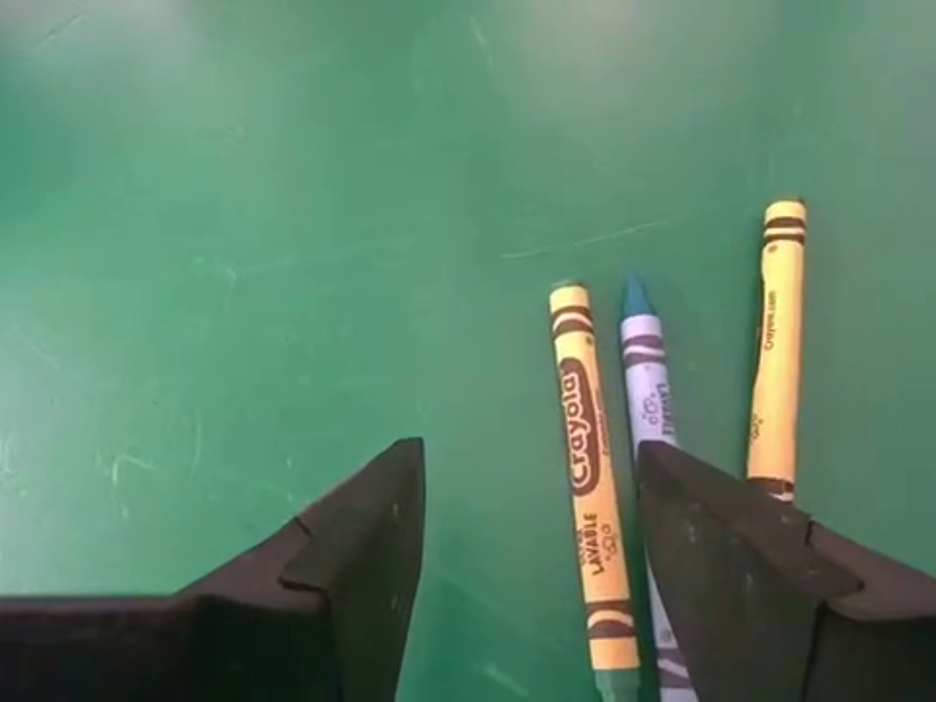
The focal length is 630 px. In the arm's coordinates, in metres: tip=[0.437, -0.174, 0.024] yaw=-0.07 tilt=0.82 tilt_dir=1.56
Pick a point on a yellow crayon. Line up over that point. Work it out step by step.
Yellow crayon: at (775, 392)
Going straight down, the gripper lands at: (533, 498)
Error right in the image ≈ 0.049 m
Error up in the image ≈ 0.017 m
Image right, in the arm's axes = (cos(yaw), sin(yaw)) = (cos(-0.07), sin(-0.07)) = (0.998, -0.070)
Image up, in the arm's axes = (-sin(yaw), cos(yaw)) = (0.070, 0.998)
Move = error right × image right + error up × image up = 0.049 × (0.998, -0.070) + 0.017 × (0.070, 0.998) = (0.050, 0.014) m
New position = tip + move = (0.437, -0.174) + (0.050, 0.014) = (0.487, -0.160) m
Distance to move = √(0.050² + 0.014²) = 0.052 m
Lined up before the move (within 0.02 m)? 0.052 ≥ 0.02, so no
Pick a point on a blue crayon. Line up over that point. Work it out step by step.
Blue crayon: at (640, 322)
Going straight down, the gripper lands at: (533, 498)
Error right in the image ≈ 0.025 m
Error up in the image ≈ 0.035 m
Image right, in the arm's axes = (cos(yaw), sin(yaw)) = (cos(-0.07), sin(-0.07)) = (0.998, -0.070)
Image up, in the arm's axes = (-sin(yaw), cos(yaw)) = (0.070, 0.998)
Move = error right × image right + error up × image up = 0.025 × (0.998, -0.070) + 0.035 × (0.070, 0.998) = (0.027, 0.033) m
New position = tip + move = (0.437, -0.174) + (0.027, 0.033) = (0.464, -0.141) m
Distance to move = √(0.027² + 0.033²) = 0.043 m
Lined up before the move (within 0.02 m)? 0.043 ≥ 0.02, so no
